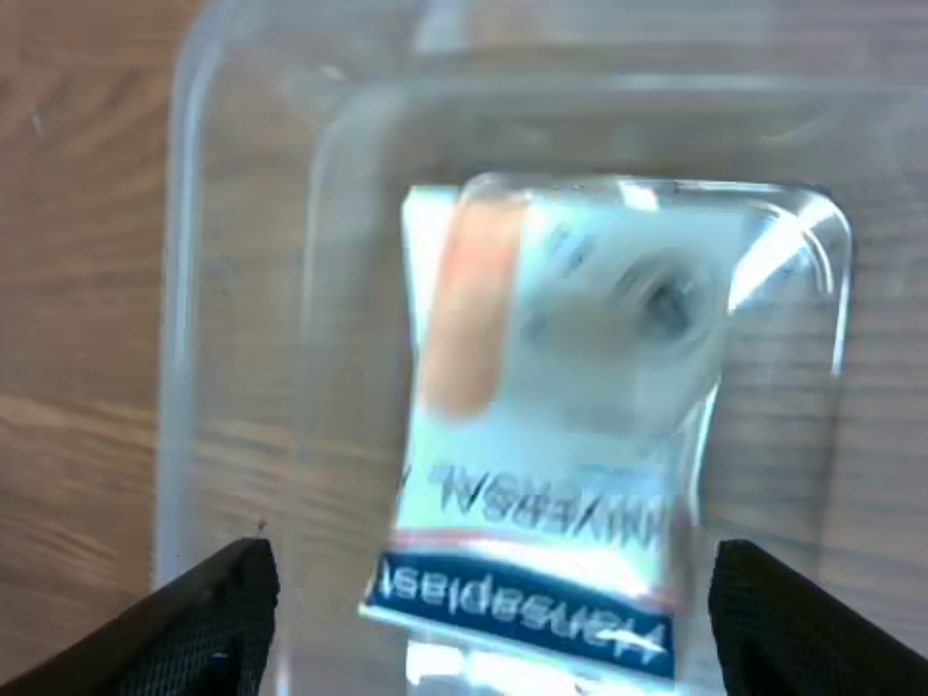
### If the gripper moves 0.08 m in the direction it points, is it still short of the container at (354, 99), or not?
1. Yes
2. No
1

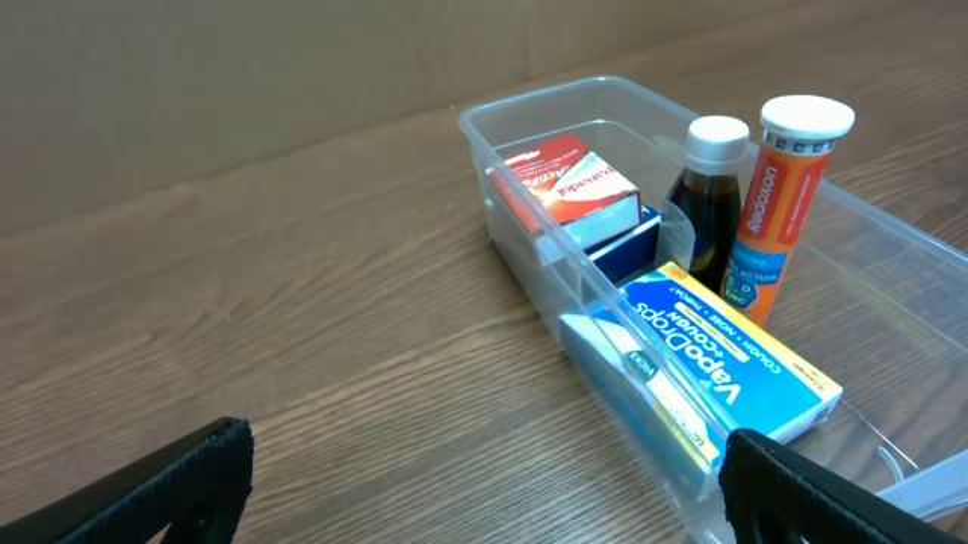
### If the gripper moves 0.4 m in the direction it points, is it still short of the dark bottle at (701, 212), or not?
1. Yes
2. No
2

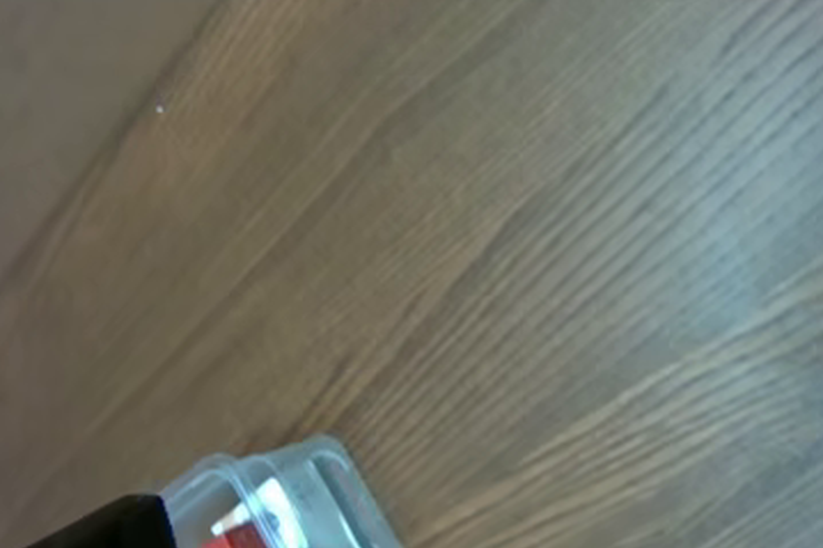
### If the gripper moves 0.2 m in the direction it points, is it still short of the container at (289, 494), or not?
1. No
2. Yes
2

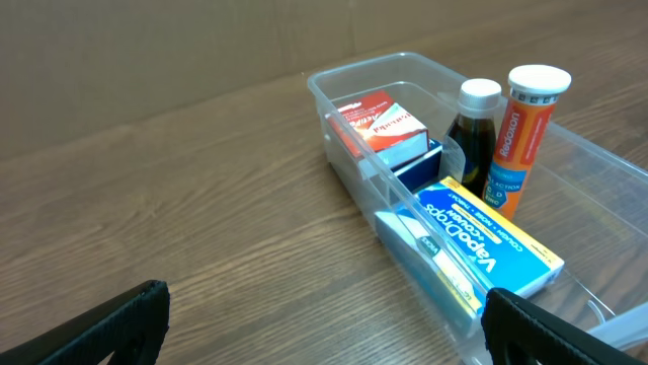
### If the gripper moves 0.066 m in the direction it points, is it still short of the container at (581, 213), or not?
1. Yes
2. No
1

